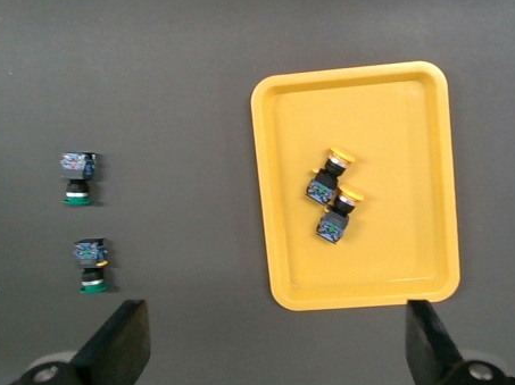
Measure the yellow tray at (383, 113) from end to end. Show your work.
Physical size ~ 33.1 cm
Edge pixels: (346, 68), (367, 306)
Size in pixels = sqrt((367 - 346)**2 + (306 - 68)**2) = 239 px
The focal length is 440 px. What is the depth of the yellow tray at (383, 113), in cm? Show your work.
Depth = focal length * physical size / size in pixels = 440 * 33.1 / 239 = 60.9 cm
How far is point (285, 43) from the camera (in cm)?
62.1
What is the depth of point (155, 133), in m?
0.647
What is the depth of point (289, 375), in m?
0.663
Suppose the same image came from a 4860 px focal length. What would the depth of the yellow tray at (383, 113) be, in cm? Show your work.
Depth = focal length * physical size / size in pixels = 4860 * 33.1 / 239 = 673.1 cm
